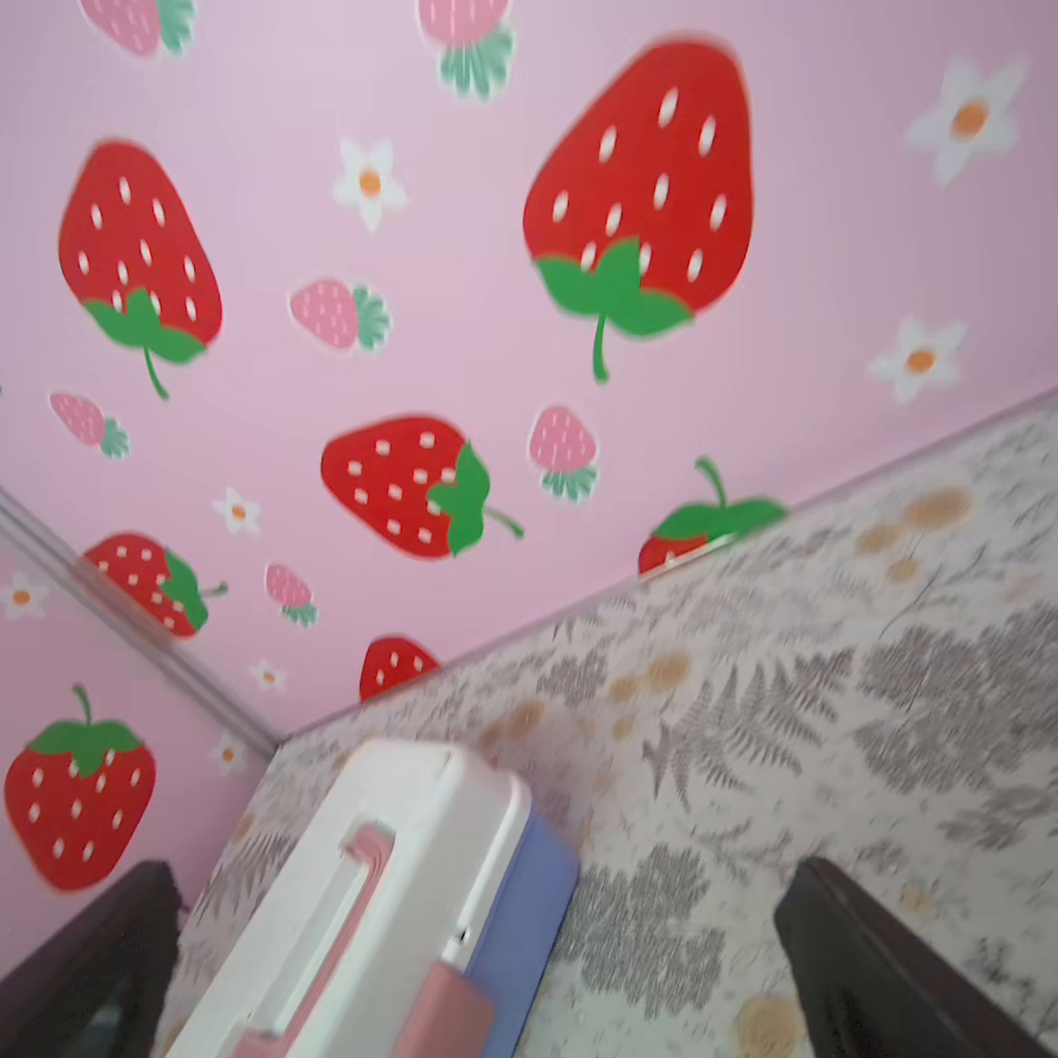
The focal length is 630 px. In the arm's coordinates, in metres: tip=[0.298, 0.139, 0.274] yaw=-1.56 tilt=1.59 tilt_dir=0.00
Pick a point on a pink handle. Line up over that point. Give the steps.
Pink handle: pixel (263, 1049)
Spot straight below the gripper: below the image
Error right in the image ~ -0.260 m
Error up in the image ~ 0.126 m
Image right, in the arm's axes = (cos(yaw), sin(yaw)) = (cos(-1.56), sin(-1.56)) = (0.011, -1.000)
Image up, in the arm's axes = (-sin(yaw), cos(yaw)) = (1.000, 0.011)
Move = error right * image right + error up * image up = -0.260 * (0.011, -1.000) + 0.126 * (1.000, 0.011) = (0.123, 0.261) m
Goal = tip + move = (0.298, 0.139) + (0.123, 0.261) = (0.421, 0.400) m
Length of the move = sqrt(0.123**2 + 0.261**2) = 0.289 m
Lined up before the move (within 0.02 m)? 0.289 >= 0.02, so no
